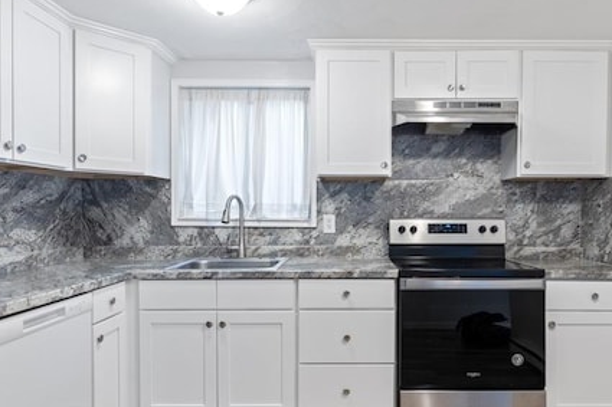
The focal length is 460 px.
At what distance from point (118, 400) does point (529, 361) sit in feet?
6.78

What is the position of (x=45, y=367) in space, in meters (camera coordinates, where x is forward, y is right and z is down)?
(1.75, -0.96, 0.61)

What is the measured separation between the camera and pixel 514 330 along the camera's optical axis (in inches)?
85.7

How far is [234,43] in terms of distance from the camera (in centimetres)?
275

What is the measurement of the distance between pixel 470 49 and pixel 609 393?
2.00 metres

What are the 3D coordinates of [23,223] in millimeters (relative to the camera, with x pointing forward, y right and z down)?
(2547, -1478, 114)

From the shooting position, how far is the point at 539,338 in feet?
7.11

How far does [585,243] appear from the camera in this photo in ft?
8.96

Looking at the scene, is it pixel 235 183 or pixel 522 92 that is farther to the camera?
pixel 235 183

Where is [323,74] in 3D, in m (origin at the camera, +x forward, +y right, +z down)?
(2.65, 0.11, -0.73)

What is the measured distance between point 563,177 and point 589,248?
52 centimetres

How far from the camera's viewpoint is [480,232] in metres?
2.78

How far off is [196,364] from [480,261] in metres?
1.72

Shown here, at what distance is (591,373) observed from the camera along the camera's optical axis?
7.19 ft

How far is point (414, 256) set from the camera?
2.82m

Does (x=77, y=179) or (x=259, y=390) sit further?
(x=77, y=179)

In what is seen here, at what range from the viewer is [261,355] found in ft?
7.73

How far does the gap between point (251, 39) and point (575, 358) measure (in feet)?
8.09

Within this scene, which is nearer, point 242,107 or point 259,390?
point 259,390

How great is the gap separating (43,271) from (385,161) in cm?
191

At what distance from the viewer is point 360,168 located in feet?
8.60
